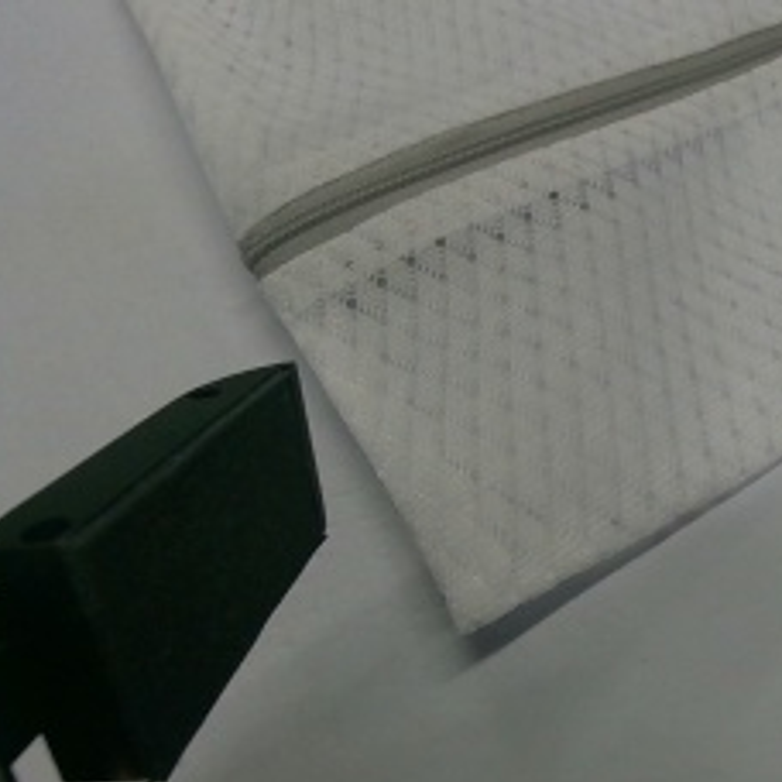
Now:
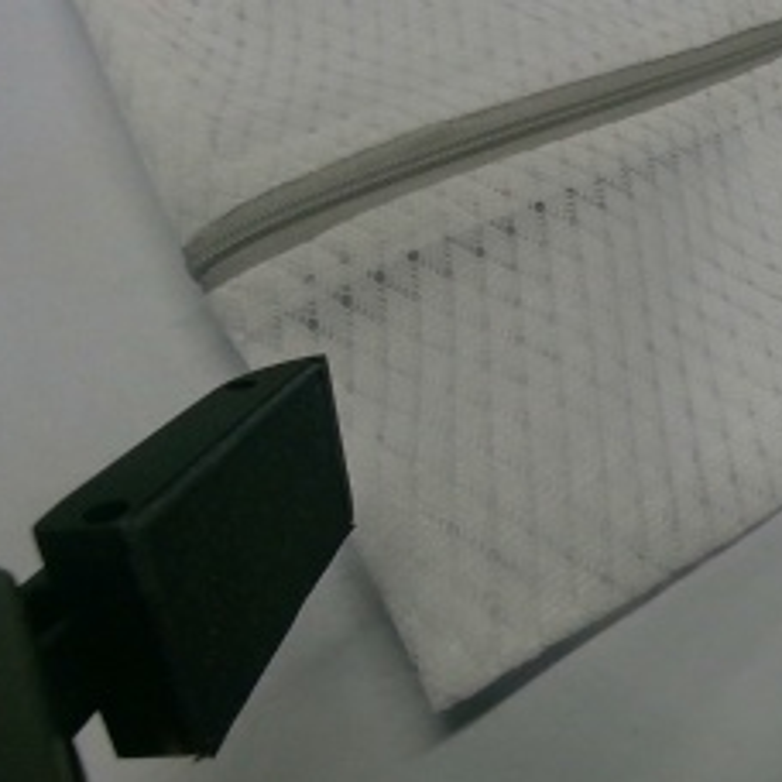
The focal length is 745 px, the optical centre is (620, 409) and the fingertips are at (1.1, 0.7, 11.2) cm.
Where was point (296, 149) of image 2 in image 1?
[337, 153]
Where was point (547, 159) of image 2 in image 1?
[560, 154]
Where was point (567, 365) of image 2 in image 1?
[579, 333]
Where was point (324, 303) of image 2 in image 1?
[362, 285]
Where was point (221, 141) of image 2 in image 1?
[272, 149]
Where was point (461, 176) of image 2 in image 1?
[483, 171]
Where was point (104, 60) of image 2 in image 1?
[171, 84]
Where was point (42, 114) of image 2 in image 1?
[118, 135]
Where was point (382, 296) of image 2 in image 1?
[413, 277]
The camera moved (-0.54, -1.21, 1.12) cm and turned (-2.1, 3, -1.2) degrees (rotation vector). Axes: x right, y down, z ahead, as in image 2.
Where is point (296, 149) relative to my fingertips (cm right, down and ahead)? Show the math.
Same point in image 1: (337, 153)
Lens distortion: small
Corrected for the turn = (337, 153) rotated by (2.1, -3, 1.2) degrees = (293, 110)
Shift in y = 110 - 149 = -39 px
Pixels from centre = 110 - 409 = -299 px
Depth = (focal length * move down - pixels from centre * move ahead) / shift = (745 * (-1.21) - (-299) * 1.12) / (-39) = (-901.45 - (-334.88)) / (-39) = -566.57 / (-39) = 14.5 cm
Right of the camera = (x - centre x) * depth / focal length = (296 - 620) * 14.5 / 745 = -6.3 cm
Down from the camera = (y - centre y) * depth / focal length = (149 - 409) * 14.5 / 745 = -5.1 cm
Offset = (right, down, depth) - fingertips = (-6.3, -5.1, 14.5) - (1.1, 0.7, 11.2) = (-7.4, -5.8, 3.3) cm
Between the fingers? no
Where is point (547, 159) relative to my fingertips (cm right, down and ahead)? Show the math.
Same point in image 1: (560, 154)
Lens distortion: small
Corrected for the turn = (560, 154) rotated by (2.1, -3, 1.2) degrees = (525, 120)
Shift in y = 120 - 159 = -39 px
Pixels from centre = 120 - 409 = -289 px
Depth = (focal length * move down - pixels from centre * move ahead) / shift = (745 * (-1.21) - (-289) * 1.12) / (-39) = (-901.45 - (-323.68)) / (-39) = -577.77 / (-39) = 14.8 cm
Right of the camera = (x - centre x) * depth / focal length = (547 - 620) * 14.8 / 745 = -1.5 cm
Down from the camera = (y - centre y) * depth / focal length = (159 - 409) * 14.8 / 745 = -5.0 cm
Offset = (right, down, depth) - fingertips = (-1.5, -5.0, 14.8) - (1.1, 0.7, 11.2) = (-2.6, -5.7, 3.6) cm
Between the fingers? no
